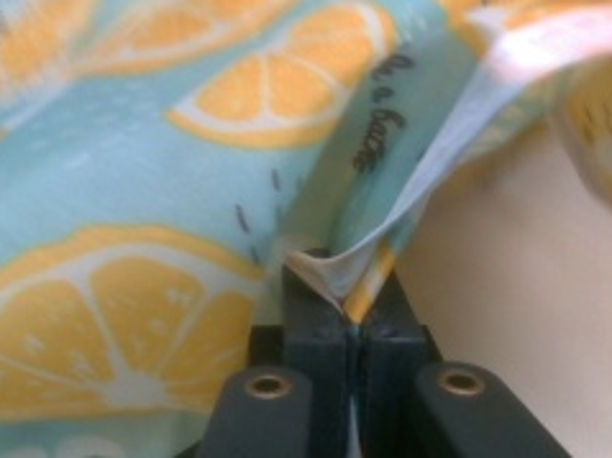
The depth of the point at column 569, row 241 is 19.5 cm.
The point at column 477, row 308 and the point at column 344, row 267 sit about 10.6 cm from each other.
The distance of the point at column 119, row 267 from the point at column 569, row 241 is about 14.9 cm.
